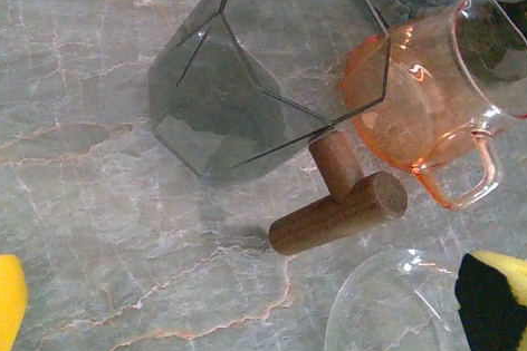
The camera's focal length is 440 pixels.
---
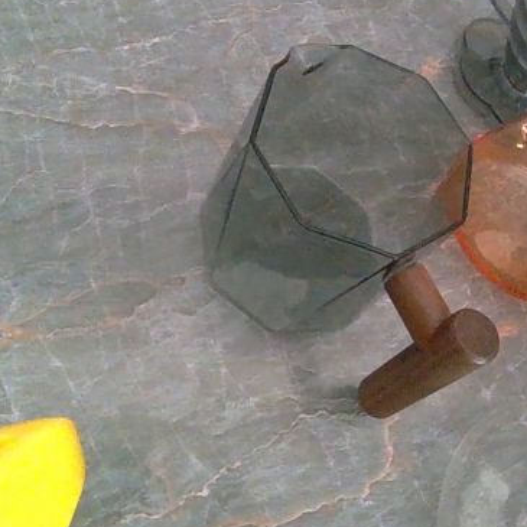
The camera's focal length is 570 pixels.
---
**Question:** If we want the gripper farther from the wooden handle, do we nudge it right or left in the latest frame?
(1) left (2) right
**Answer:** (1) left

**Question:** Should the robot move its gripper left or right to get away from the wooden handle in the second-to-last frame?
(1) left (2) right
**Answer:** (1) left

